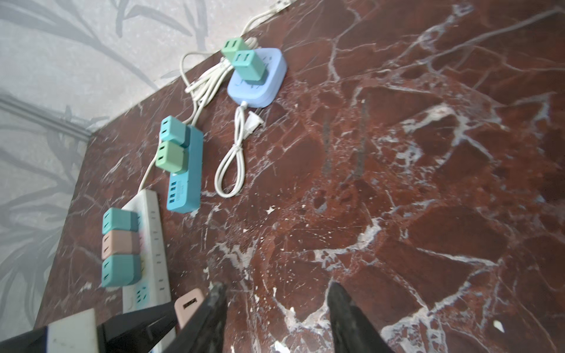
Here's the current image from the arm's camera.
The depth at the spot at pixel column 319, row 279 is 23.9 centimetres.
As for the spot at pixel column 253, row 211 and the spot at pixel column 55, row 283, the farther away is the spot at pixel column 55, row 283.
Along the camera's viewing axis, the spot at pixel column 90, row 29 is 46.6 centimetres out.
The straight-line distance between the spot at pixel column 190, row 257 and the spot at pixel column 55, row 283 is 49.5 centimetres.
